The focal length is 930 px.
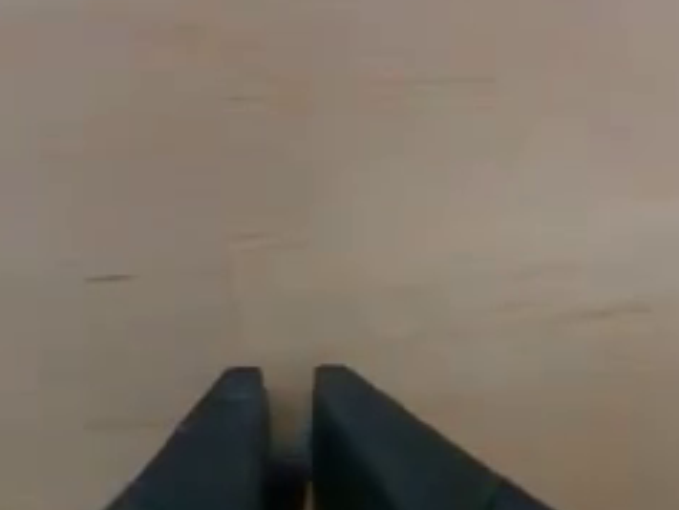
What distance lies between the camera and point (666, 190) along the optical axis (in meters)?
0.117

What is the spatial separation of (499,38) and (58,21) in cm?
5.3

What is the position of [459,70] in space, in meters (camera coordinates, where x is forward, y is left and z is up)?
(0.114, -0.014, 0.022)

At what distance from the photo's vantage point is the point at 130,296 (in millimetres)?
110

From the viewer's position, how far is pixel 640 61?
11.7 centimetres

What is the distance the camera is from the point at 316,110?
0.112 metres

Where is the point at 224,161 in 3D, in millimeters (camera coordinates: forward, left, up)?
(111, 14, 11)

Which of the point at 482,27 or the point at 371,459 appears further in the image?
the point at 482,27

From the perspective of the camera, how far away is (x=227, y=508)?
7.1cm

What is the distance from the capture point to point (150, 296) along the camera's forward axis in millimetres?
110

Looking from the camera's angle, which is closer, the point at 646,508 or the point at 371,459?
the point at 371,459

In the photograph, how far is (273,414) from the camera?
4.41 inches

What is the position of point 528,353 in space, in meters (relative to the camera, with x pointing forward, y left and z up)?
(0.116, -0.022, -0.012)

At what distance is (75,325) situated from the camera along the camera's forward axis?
109 mm

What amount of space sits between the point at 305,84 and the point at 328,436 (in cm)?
4.3

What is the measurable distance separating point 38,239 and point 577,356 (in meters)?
0.066

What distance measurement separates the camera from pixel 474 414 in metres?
0.115

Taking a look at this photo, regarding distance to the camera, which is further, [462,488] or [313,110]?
[313,110]

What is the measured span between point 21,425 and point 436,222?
5.5cm
